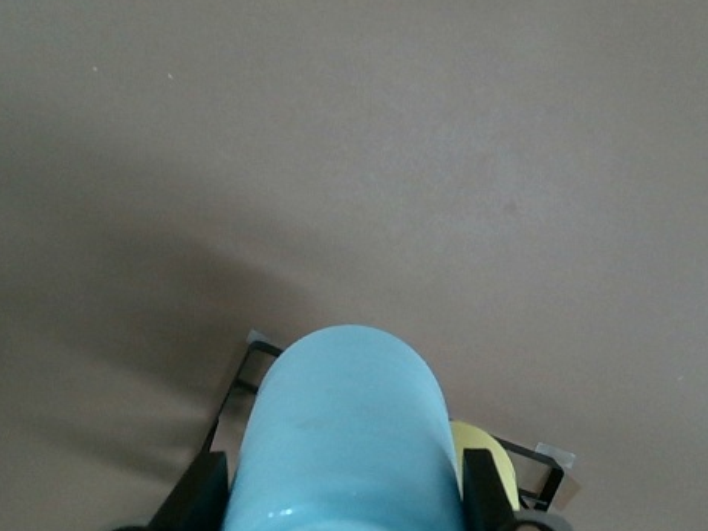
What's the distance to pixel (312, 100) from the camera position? 0.351m or so.
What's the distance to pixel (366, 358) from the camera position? 0.169m or so.
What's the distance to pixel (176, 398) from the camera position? 0.371m or so.
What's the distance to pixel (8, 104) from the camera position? 0.333m or so.
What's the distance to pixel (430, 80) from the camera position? 0.357m or so.
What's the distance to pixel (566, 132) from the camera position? 0.374m or so.
